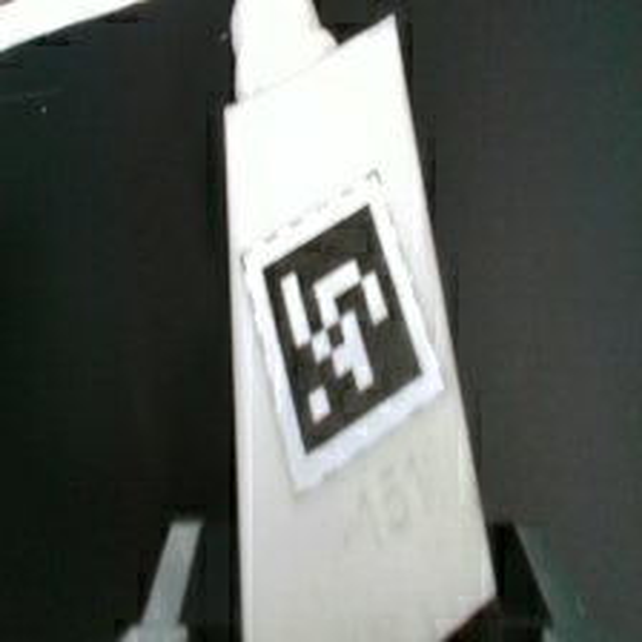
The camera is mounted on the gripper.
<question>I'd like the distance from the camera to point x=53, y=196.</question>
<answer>4.7 inches</answer>
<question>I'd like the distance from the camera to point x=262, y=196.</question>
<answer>3.1 inches</answer>
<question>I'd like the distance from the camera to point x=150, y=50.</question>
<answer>5.3 inches</answer>
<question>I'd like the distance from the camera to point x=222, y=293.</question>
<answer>4.4 inches</answer>
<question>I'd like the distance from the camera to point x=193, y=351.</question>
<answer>4.3 inches</answer>
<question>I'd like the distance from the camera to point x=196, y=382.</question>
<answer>4.2 inches</answer>
